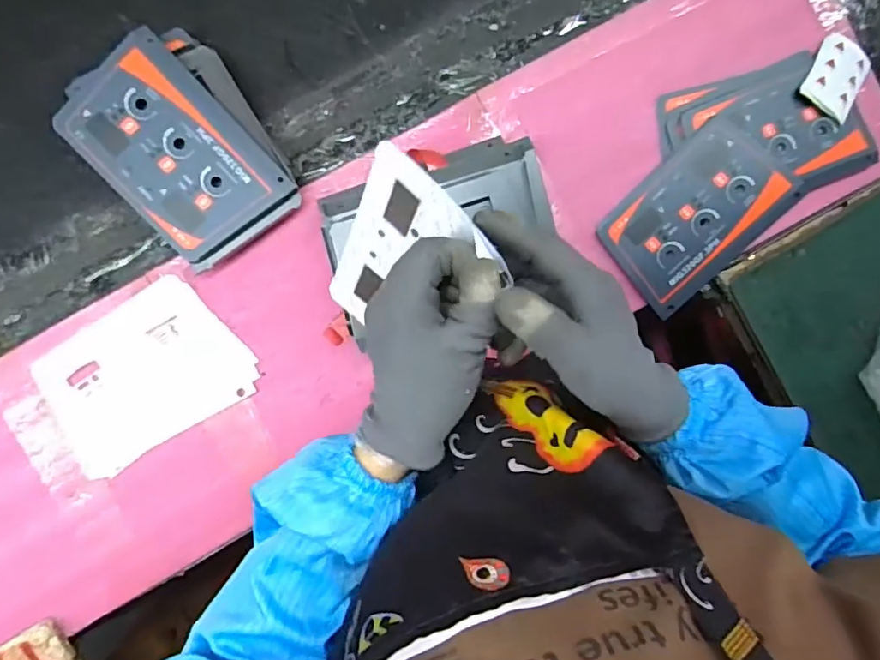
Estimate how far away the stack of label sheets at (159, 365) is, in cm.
57.0
